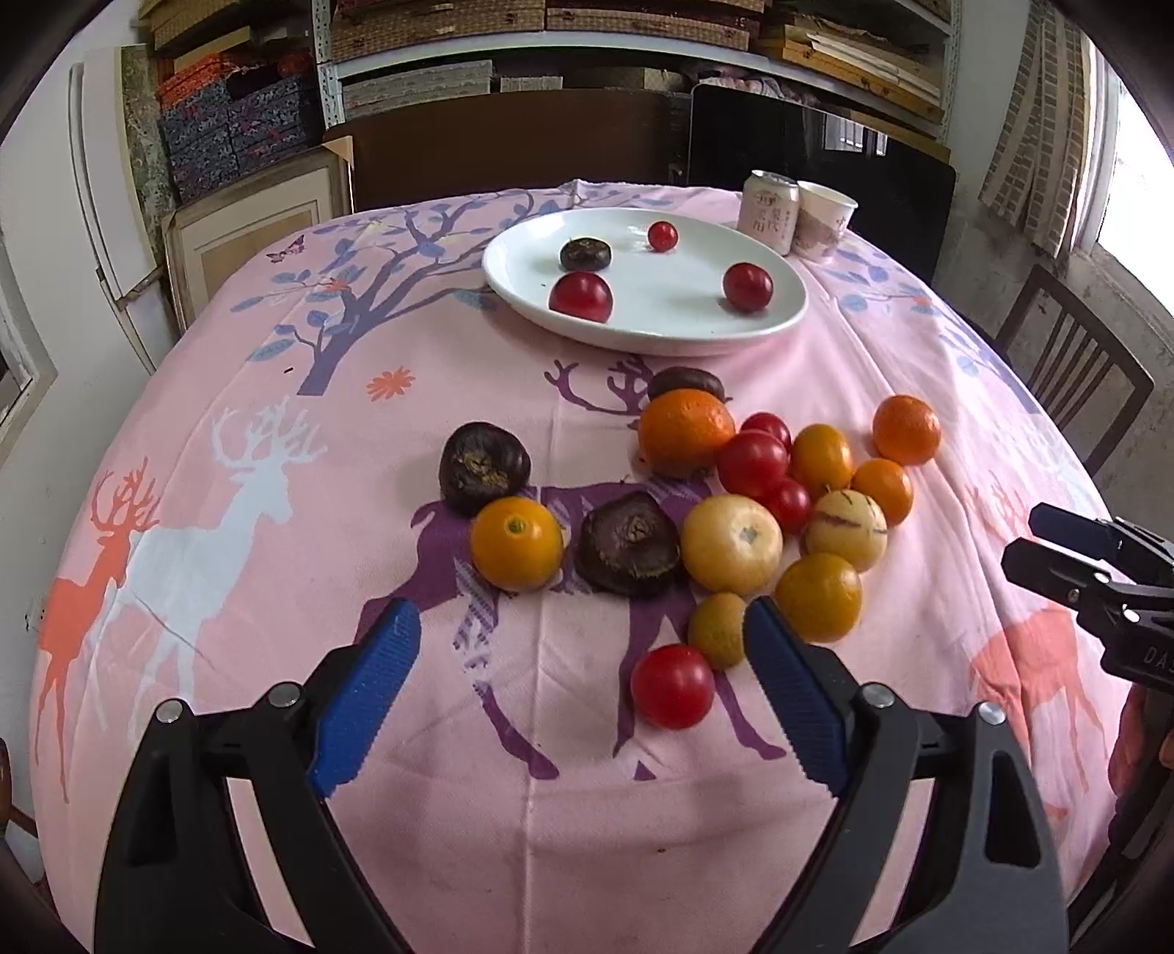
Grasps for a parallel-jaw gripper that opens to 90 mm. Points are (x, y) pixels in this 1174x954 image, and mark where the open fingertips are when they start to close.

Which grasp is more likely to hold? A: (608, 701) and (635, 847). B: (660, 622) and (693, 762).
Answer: B

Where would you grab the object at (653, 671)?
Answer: [[618, 644], [718, 741]]

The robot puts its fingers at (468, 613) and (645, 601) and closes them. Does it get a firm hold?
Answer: No

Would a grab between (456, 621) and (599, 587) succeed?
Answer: No

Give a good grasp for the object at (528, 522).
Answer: [[451, 571], [588, 546]]

